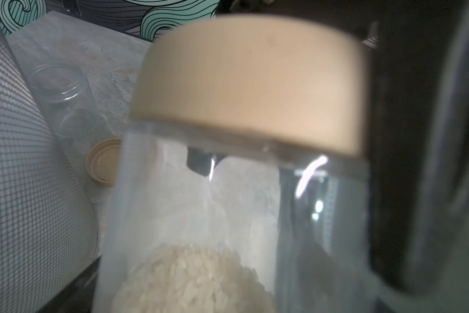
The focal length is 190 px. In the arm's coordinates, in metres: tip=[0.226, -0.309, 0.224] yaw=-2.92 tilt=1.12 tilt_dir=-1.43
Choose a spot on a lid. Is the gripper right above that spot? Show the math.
Lid: at (102, 157)
Where the gripper would land: (184, 282)
Offset right in the picture ≈ -0.162 m
Offset up in the picture ≈ 0.174 m
Picture right, in the arm's axes = (cos(yaw), sin(yaw)) = (cos(-2.92), sin(-2.92)) = (-0.976, -0.220)
Picture up, in the arm's axes = (-sin(yaw), cos(yaw)) = (0.220, -0.976)
Move = offset right × picture right + offset up × picture up = -0.162 × (-0.976, -0.220) + 0.174 × (0.220, -0.976) = (0.196, -0.134) m
Target = tip + move = (0.226, -0.309) + (0.196, -0.134) = (0.422, -0.443) m
Distance to move = √(0.196² + (-0.134)²) = 0.237 m
Lined up (within 0.02 m)? 0.237 ≥ 0.02, so no
